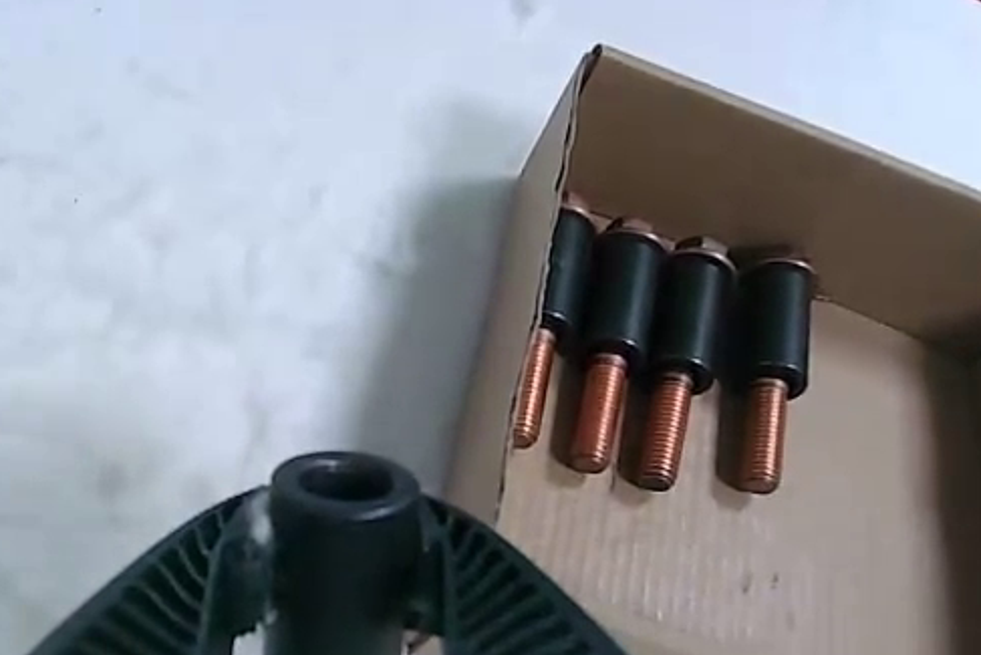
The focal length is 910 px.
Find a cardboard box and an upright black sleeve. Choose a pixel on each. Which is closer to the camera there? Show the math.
Cardboard box: pixel (788, 178), depth ≈ 23.7 cm
Upright black sleeve: pixel (335, 609), depth ≈ 12.2 cm
Depths: 12.2 < 23.7
Closer to the camera: upright black sleeve
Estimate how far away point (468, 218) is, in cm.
25.6
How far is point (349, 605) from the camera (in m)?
0.12
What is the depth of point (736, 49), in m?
0.33
